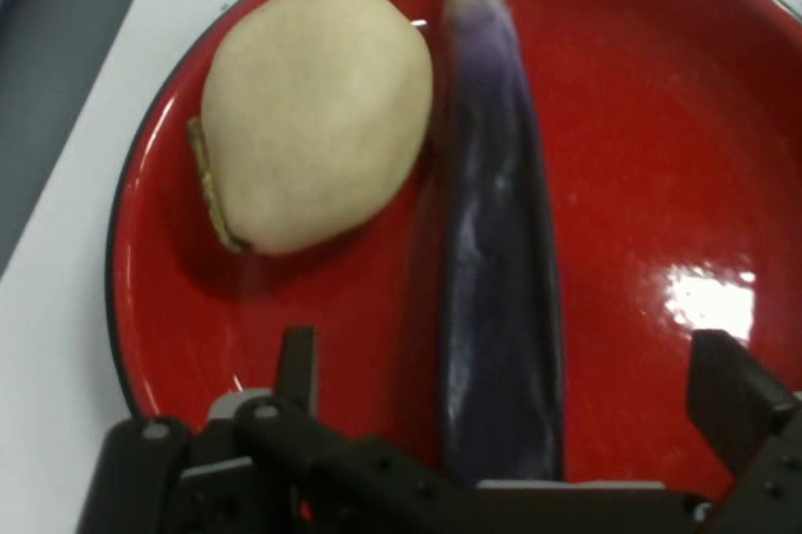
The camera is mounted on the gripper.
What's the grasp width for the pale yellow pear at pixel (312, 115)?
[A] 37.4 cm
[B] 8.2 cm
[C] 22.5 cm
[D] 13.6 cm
[B]
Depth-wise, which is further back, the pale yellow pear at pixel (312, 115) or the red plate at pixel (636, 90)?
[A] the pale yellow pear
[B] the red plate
[B]
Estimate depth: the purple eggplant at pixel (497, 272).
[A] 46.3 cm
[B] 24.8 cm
[B]
